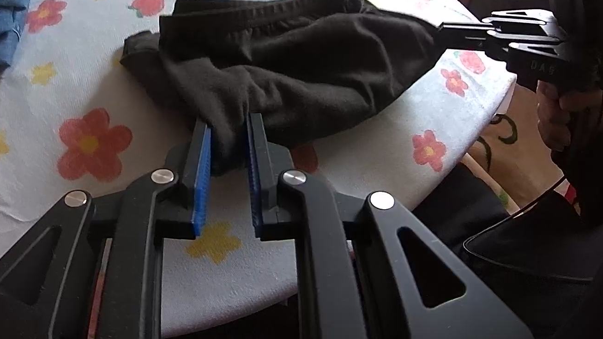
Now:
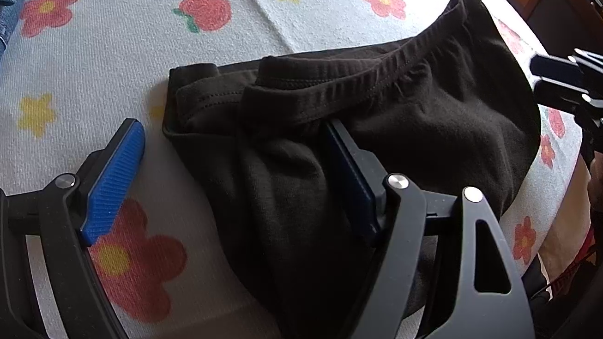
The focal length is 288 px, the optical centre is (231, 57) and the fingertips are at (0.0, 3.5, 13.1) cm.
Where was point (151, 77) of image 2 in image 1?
[114, 45]
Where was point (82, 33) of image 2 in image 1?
[69, 26]
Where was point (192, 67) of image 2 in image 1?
[137, 35]
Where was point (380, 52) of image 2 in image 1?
[257, 3]
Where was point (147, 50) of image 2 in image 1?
[111, 30]
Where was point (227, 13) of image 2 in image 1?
[161, 4]
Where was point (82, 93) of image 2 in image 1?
[72, 58]
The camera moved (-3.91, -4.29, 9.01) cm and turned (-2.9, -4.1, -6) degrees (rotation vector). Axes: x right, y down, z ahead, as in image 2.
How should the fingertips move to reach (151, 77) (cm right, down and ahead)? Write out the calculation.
Match in image 1: (114, 45)
Lens distortion: too large to triangulate
Depth by eye ≈ 14.7 cm
Right of the camera = (x - centre x) · depth / focal length = (151 - 231) · 14.7 / 288 = -4.1 cm
Down from the camera = (y - centre y) · depth / focal length = (77 - 57) · 14.7 / 288 = 1.0 cm
Offset = (right, down, depth) - fingertips = (-4.1, 1.0, 14.7) - (0.0, 3.5, 13.1) = (-4.1, -2.5, 1.6) cm
If I closed now, would that point be between the fingertips? no
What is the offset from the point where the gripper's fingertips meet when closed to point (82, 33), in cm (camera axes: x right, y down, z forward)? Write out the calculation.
Match in image 1: (69, 26)
Lens distortion: too large to triangulate
Depth by eye ≈ 16.5 cm
Right of the camera ≈ -9.4 cm
Down from the camera ≈ -1.6 cm
Offset = (right, down, depth) - fingertips = (-9.4, -1.6, 16.5) - (0.0, 3.5, 13.1) = (-9.4, -5.1, 3.4) cm
If I closed now, would that point be between the fingertips? no
